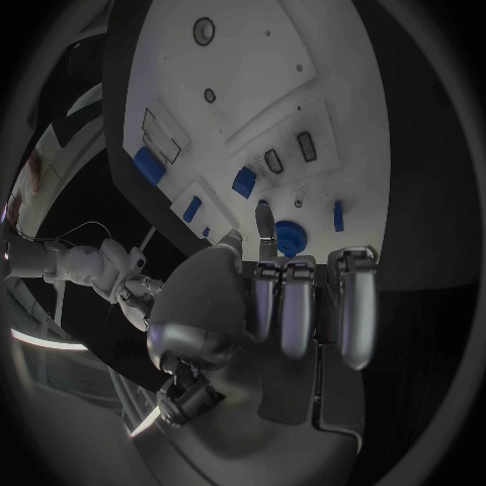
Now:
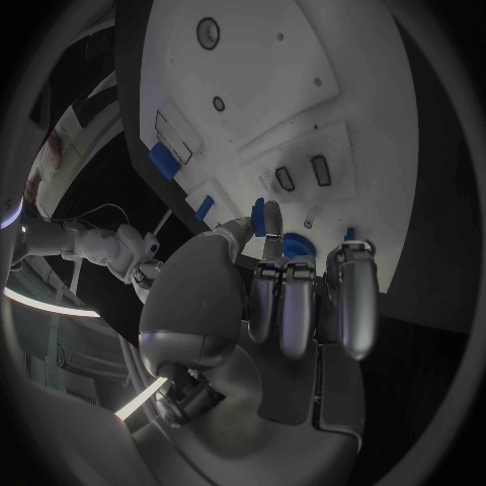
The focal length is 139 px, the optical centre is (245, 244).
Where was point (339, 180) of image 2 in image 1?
[324, 153]
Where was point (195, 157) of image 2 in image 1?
[182, 156]
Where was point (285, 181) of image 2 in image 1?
[273, 164]
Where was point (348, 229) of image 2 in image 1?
[336, 203]
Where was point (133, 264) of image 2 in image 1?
[118, 281]
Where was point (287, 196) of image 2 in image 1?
[276, 179]
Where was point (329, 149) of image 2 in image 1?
[313, 125]
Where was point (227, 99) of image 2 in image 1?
[218, 90]
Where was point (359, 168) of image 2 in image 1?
[340, 140]
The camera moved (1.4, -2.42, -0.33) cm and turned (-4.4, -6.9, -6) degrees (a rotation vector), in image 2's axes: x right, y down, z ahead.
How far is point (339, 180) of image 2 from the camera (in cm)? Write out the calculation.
In image 1: (324, 153)
Lens distortion: too large to triangulate
Depth ~ 9.2 cm
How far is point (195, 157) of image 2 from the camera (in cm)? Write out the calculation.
In image 1: (182, 156)
Lens distortion: too large to triangulate
Depth ~ 19.5 cm
